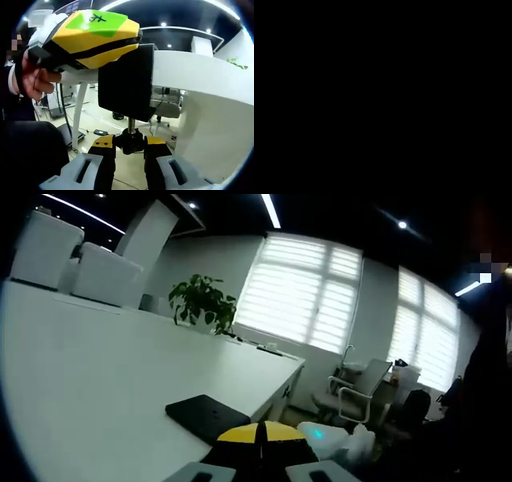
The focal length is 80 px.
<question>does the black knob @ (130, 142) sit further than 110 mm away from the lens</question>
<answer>Nope</answer>
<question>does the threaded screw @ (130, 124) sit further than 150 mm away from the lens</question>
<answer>Nope</answer>
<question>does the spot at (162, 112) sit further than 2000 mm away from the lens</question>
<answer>Nope</answer>
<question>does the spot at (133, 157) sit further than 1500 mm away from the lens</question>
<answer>Nope</answer>
